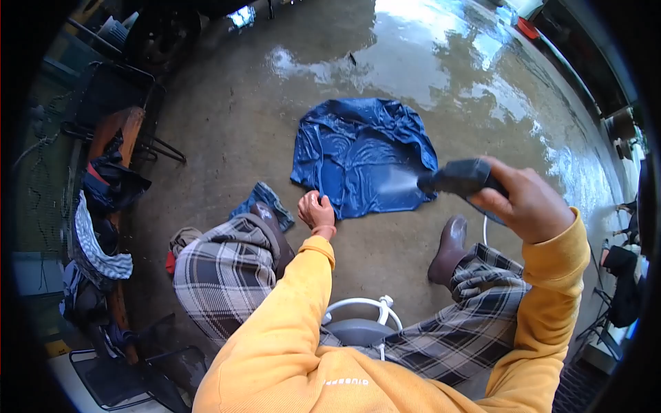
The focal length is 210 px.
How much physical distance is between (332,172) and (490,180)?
22.55 inches

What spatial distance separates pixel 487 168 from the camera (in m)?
0.163

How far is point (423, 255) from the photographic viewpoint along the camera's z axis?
0.661m

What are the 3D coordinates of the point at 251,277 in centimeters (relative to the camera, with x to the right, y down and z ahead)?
(-13.3, 11.4, 31.7)

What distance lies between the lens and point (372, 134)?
0.713 metres

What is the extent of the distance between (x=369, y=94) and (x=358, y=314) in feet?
2.631

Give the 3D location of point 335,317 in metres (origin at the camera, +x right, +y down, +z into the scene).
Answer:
(0.009, 0.381, 0.665)

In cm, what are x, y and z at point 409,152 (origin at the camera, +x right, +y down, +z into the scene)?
(27.0, -19.7, 69.2)

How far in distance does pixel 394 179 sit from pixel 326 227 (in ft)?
1.009

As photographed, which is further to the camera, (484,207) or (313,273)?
(313,273)

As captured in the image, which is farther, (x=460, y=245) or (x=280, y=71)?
(x=280, y=71)

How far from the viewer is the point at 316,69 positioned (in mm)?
773

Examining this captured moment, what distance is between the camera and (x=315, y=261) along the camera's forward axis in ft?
1.415

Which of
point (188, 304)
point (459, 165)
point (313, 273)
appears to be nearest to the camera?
point (459, 165)

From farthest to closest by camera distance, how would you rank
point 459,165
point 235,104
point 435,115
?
point 235,104, point 435,115, point 459,165

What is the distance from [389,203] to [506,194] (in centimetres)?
52.7

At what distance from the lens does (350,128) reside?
0.726m

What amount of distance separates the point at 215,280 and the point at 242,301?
5.3 centimetres

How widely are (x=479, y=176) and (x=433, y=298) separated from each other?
0.614 meters

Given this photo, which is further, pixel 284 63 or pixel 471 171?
pixel 284 63

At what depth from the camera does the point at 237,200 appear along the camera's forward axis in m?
0.730

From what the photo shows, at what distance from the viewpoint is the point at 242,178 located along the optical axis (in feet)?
2.422

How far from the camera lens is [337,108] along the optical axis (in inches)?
27.20
